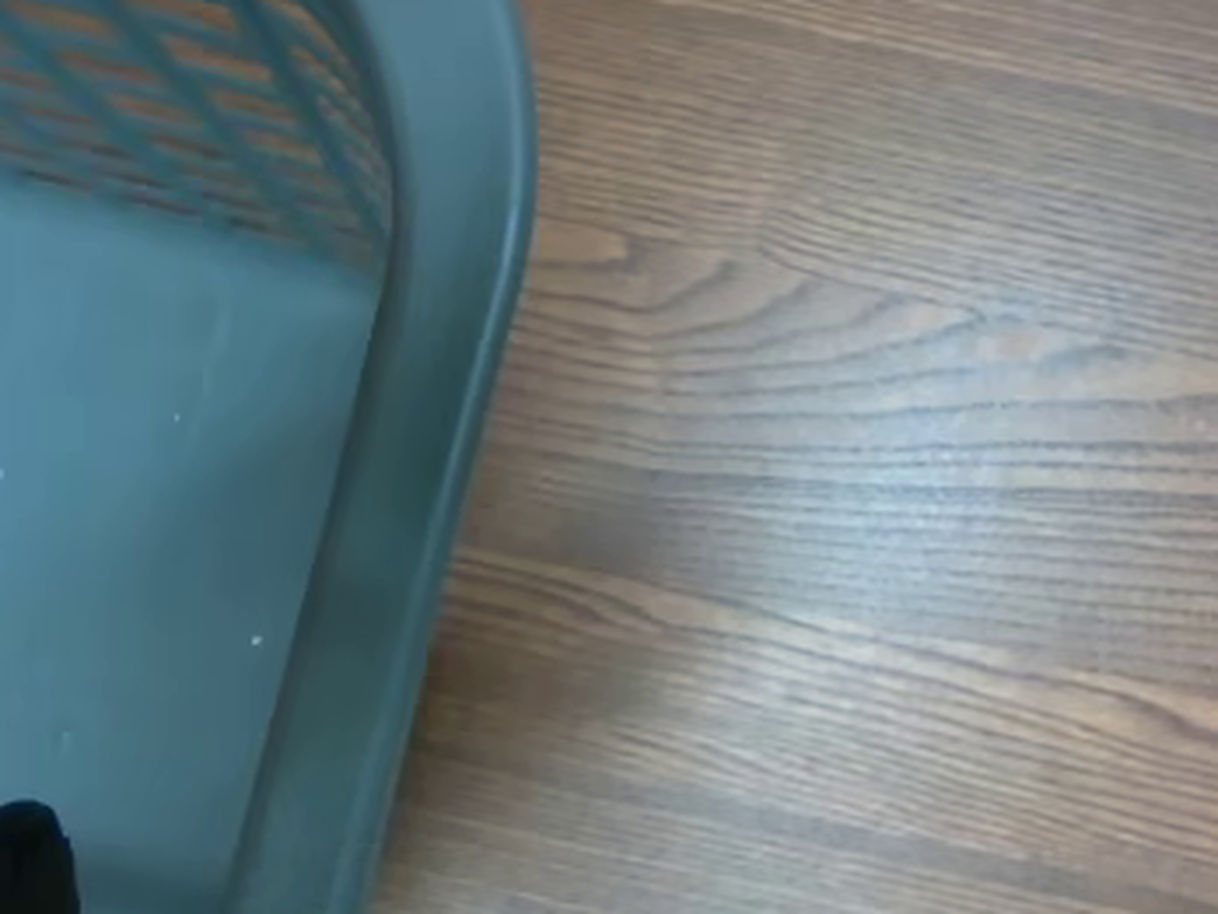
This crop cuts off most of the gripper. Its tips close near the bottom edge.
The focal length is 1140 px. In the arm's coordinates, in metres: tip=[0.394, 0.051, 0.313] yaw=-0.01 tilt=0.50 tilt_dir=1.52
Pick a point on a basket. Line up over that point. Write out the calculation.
Basket: pixel (33, 110)
Where the gripper would land: (633, 596)
Error right in the picture ≈ -0.164 m
Error up in the picture ≈ 0.137 m
Picture right, in the arm's axes = (cos(yaw), sin(yaw)) = (cos(-0.01), sin(-0.01)) = (1.000, -0.010)
Picture up, in the arm's axes = (-sin(yaw), cos(yaw)) = (0.010, 1.000)
Move = error right × picture right + error up × picture up = -0.164 × (1.000, -0.010) + 0.137 × (0.010, 1.000) = (-0.163, 0.139) m
Target = tip + move = (0.394, 0.051) + (-0.163, 0.139) = (0.231, 0.190) m
Length of the move = √((-0.163)² + 0.139²) = 0.214 m
Already lined up (within 0.02 m)? 0.214 ≥ 0.02, so no
